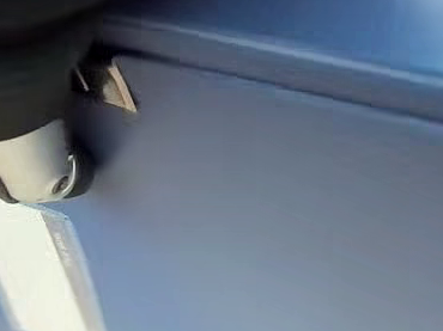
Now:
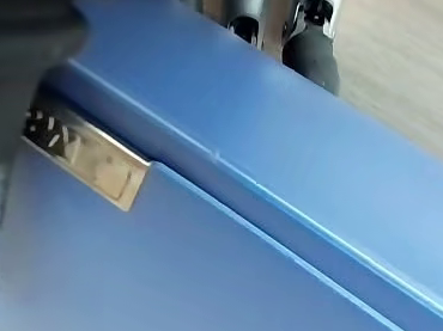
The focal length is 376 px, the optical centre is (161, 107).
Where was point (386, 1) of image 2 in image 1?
out of view
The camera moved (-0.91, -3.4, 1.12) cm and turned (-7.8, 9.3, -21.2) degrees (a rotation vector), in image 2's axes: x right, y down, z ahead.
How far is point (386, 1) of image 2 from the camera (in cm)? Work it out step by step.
In image 1: out of view, so can't triangulate
Depth ≈ 16.1 cm
